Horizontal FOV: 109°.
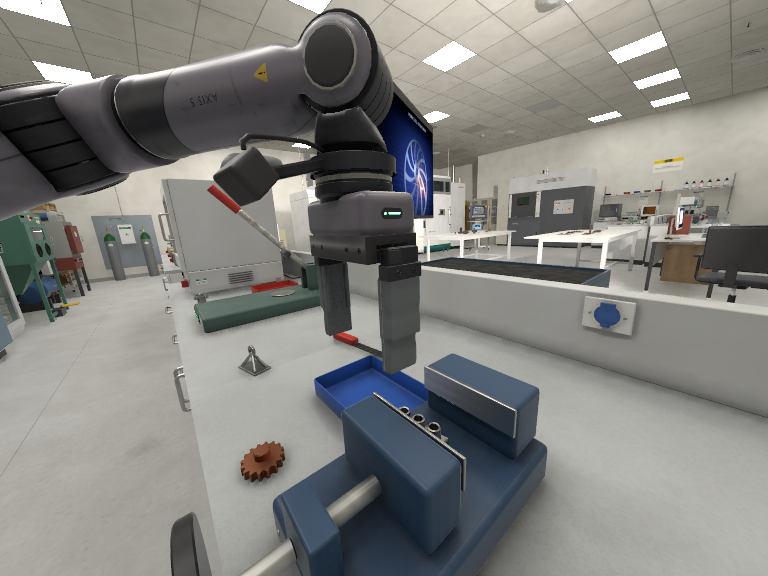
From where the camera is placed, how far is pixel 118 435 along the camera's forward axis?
1.651 metres

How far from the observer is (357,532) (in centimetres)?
24.5

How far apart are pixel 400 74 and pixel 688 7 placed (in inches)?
160.47

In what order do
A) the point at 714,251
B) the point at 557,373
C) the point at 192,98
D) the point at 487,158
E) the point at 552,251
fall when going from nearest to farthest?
1. the point at 192,98
2. the point at 557,373
3. the point at 714,251
4. the point at 552,251
5. the point at 487,158

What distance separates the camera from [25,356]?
284.3 centimetres

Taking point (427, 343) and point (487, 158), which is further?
point (487, 158)

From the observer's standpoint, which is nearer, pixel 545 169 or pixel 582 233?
pixel 582 233

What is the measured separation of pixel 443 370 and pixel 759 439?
17.75 inches

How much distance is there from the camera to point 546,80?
18.307 ft

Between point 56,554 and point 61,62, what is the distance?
21.834 ft

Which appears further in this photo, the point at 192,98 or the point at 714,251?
the point at 714,251

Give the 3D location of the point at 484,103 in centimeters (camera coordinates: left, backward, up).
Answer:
(-240.5, -655.7, 441.4)

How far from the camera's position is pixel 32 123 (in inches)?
8.87

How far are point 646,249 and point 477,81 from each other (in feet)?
16.689

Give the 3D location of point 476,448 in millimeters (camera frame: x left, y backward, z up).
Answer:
(-110, -327, -192)

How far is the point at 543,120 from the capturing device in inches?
313.18

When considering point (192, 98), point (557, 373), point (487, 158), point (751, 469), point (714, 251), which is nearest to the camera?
point (192, 98)

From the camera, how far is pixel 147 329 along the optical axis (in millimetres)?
3465

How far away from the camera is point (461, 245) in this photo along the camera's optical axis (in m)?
5.826

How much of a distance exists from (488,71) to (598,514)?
263.21 inches

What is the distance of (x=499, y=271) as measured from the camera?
3.497ft

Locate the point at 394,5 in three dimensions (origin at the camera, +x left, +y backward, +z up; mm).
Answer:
(-132, -3448, 3554)

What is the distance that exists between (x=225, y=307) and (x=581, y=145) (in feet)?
39.520
